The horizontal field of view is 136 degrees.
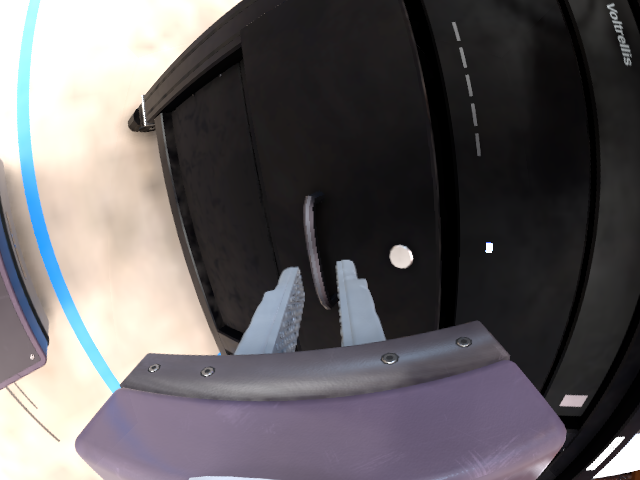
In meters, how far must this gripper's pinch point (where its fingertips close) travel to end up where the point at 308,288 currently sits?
0.101

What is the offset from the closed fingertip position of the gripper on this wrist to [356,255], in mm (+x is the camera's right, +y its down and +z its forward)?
(31, -14, 48)

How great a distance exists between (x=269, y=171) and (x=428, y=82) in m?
0.429

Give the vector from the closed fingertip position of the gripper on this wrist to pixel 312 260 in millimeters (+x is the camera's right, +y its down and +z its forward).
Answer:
(-6, -10, 43)

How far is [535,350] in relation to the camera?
21.3 cm

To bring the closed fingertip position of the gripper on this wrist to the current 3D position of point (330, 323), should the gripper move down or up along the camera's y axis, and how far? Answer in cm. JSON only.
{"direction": "down", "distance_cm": 6.2}

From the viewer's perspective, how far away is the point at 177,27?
1.916 feet

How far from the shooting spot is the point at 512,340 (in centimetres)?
22.8

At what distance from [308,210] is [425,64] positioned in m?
0.340

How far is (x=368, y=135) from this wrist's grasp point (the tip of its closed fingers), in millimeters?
112

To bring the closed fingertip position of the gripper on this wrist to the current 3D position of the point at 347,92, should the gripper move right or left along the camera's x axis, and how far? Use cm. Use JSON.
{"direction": "right", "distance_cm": 2.1}

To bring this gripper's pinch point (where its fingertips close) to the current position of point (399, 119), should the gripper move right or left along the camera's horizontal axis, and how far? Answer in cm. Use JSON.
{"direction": "right", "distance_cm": 5.6}

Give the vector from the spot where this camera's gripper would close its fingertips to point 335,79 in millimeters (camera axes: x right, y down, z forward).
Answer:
(12, -154, 2)

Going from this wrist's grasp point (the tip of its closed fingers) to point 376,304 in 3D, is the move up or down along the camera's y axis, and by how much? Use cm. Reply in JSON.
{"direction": "down", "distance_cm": 3.1}

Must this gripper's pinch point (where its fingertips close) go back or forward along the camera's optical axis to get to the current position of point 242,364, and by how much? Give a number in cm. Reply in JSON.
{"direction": "back", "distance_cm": 11.5}

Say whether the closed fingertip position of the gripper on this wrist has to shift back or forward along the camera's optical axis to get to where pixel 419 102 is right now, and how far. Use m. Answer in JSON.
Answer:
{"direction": "back", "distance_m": 0.025}

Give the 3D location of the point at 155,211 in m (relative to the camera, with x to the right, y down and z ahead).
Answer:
(-0.447, -0.077, 0.636)

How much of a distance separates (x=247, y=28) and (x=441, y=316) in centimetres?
53.1

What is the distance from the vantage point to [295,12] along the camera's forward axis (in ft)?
0.587

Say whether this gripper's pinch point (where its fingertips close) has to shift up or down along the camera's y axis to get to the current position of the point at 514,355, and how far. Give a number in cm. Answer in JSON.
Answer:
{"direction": "down", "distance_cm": 10.3}
